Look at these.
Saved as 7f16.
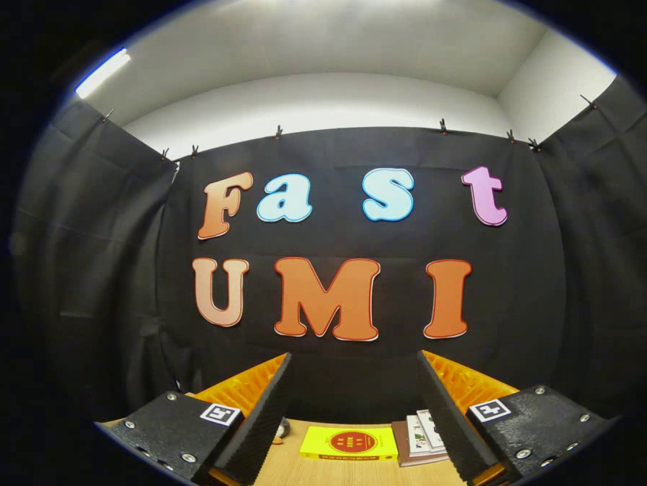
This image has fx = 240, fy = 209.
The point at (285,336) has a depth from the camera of 0.77 meters.
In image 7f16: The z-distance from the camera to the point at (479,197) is 0.74 meters.
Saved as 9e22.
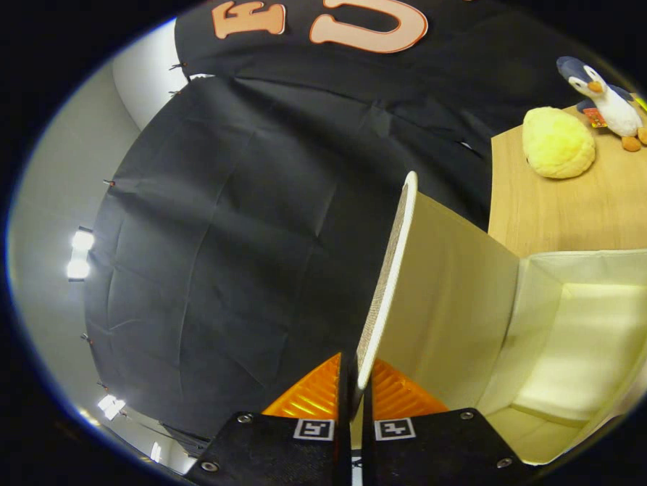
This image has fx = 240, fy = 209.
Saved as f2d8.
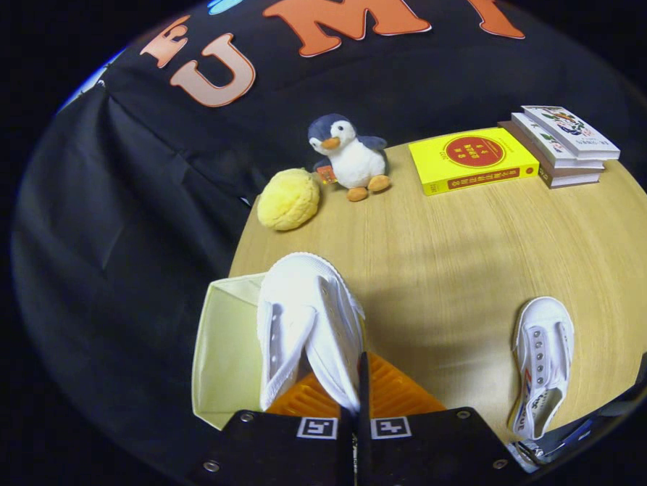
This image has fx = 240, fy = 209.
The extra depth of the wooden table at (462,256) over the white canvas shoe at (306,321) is 0.22 meters.
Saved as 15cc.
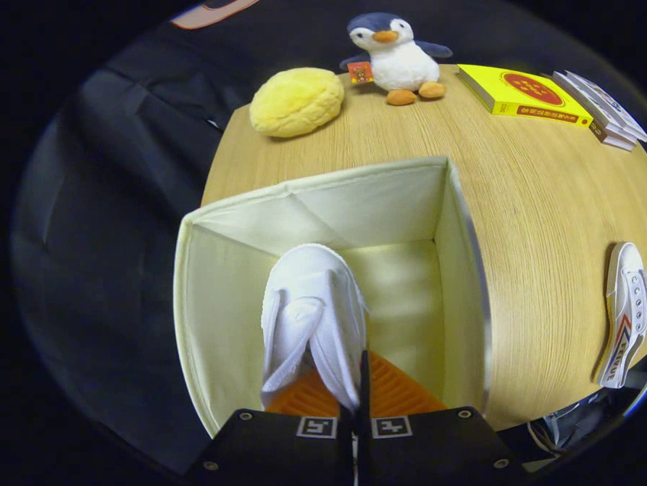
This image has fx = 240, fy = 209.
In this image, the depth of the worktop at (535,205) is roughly 0.22 meters.
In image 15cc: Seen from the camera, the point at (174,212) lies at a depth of 0.73 meters.
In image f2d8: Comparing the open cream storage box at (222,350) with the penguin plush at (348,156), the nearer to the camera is the open cream storage box.
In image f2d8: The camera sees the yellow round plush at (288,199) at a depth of 0.52 meters.
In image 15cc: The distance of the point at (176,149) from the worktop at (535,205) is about 0.98 meters.
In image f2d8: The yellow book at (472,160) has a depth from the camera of 0.39 meters.
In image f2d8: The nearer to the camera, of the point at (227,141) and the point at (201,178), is the point at (227,141).
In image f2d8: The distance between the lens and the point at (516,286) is 0.26 meters.
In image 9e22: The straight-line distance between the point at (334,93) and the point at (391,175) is 0.45 meters.
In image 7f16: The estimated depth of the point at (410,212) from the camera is 0.78 meters.
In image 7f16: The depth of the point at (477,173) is 0.77 meters.
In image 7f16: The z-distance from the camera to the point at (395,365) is 0.65 meters.
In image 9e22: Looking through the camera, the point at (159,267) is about 0.72 meters away.
